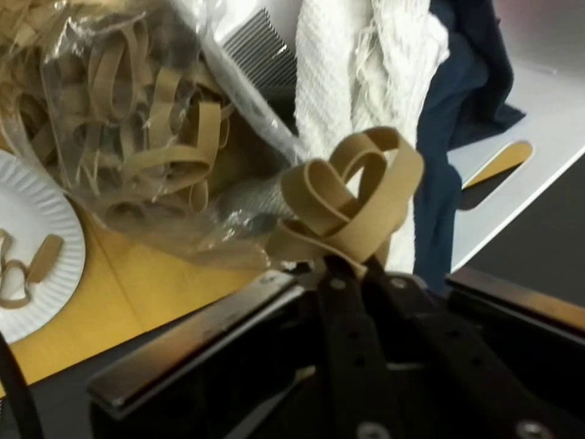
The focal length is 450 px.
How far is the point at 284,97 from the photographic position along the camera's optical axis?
41.7 cm

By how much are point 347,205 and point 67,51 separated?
0.604 ft

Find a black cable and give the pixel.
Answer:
(8,378)

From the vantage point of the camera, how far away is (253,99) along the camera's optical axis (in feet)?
0.86

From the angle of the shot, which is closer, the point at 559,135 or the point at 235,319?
the point at 235,319

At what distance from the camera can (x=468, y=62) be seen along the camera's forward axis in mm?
419

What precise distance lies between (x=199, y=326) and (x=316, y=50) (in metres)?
0.26

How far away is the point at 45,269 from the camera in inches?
16.55

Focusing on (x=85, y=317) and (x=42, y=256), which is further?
(x=85, y=317)

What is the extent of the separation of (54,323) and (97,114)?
313mm

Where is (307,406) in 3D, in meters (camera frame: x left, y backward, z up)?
(-0.003, -0.084, -0.035)

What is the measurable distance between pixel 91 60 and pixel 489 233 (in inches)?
14.86

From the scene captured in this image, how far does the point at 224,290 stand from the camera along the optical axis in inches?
21.43

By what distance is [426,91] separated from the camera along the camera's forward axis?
0.39 m

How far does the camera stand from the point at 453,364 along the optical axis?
0.283ft

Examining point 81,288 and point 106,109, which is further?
point 81,288

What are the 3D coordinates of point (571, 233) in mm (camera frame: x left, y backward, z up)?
(-394, -659, -20)

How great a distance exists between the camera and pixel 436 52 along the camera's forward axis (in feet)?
1.26
